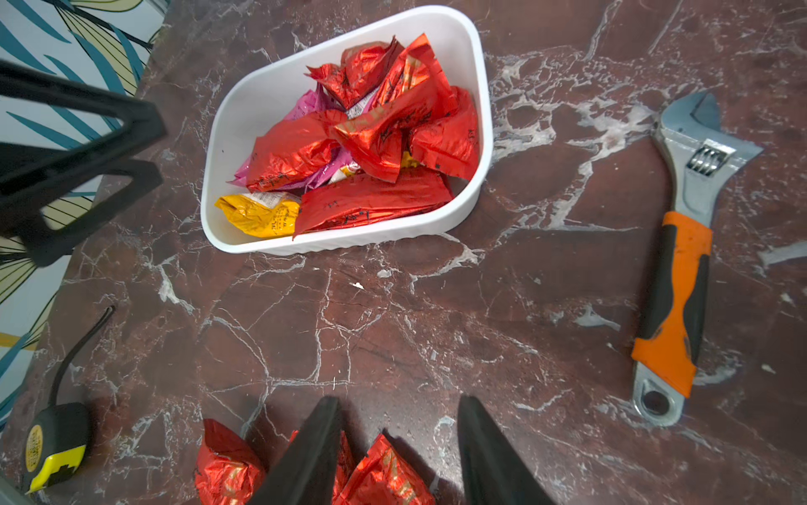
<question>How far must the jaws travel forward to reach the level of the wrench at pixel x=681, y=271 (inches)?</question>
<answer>3.4 inches along the approach axis.</answer>
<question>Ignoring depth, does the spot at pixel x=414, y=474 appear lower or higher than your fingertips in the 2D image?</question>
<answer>The spot at pixel x=414, y=474 is lower in the 2D image.</answer>
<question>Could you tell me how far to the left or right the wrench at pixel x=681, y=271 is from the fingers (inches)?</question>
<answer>6.8 inches to the right, more or less.</answer>
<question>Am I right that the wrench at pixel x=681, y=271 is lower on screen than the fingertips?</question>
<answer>No.</answer>
